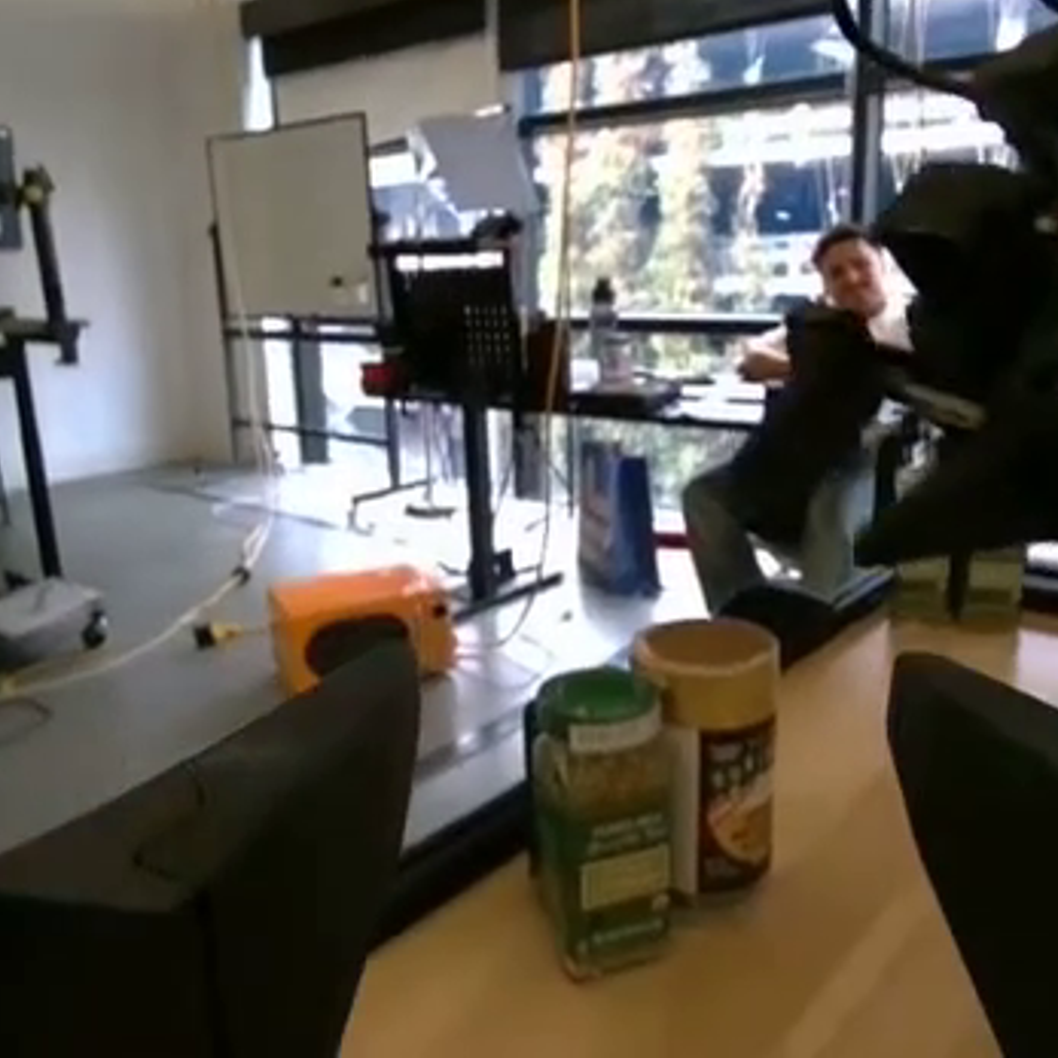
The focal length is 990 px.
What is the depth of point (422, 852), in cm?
42.3
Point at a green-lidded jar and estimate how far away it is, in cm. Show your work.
Location: (599, 763)
Endpoints: (600, 669), (600, 974)
Apparent size = 974 - 669 = 305 px
True size ≈ 11.3 cm
Depth = focal length * true size / apparent size = 990 * 11.3 / 305 = 36.7 cm
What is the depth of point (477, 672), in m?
2.839
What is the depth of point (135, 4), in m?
4.247
